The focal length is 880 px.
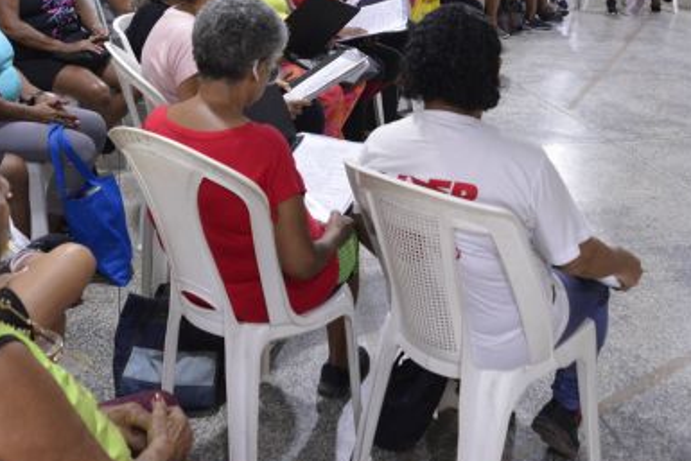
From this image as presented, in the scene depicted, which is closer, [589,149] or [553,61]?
[589,149]

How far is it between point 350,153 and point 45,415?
148 centimetres

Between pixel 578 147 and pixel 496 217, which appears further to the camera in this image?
pixel 578 147

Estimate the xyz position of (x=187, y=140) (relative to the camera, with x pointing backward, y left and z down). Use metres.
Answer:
(-1.78, 0.32, -0.18)

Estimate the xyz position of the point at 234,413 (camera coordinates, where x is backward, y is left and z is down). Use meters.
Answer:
(-1.87, 0.23, 0.38)

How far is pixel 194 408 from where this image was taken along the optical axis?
2.19m

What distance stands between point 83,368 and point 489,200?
1287 millimetres

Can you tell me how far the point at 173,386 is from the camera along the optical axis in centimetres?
216

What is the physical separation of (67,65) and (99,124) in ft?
1.74

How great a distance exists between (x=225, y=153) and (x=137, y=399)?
0.51 metres

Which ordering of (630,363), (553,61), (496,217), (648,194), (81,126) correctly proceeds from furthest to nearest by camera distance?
(553,61) > (648,194) > (81,126) > (630,363) > (496,217)

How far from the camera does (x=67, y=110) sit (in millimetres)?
2969

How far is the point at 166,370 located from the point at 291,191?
645 mm

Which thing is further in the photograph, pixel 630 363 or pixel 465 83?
pixel 630 363

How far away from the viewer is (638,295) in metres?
2.89

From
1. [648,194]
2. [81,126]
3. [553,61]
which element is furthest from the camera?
[553,61]

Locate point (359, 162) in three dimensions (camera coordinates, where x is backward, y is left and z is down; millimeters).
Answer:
(-1781, -29, -139)

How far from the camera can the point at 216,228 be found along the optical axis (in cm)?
179

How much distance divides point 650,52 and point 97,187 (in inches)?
192

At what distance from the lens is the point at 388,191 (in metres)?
1.63

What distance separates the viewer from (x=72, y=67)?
3.45m

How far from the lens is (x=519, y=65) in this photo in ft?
19.3

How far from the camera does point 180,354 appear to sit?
7.22 feet
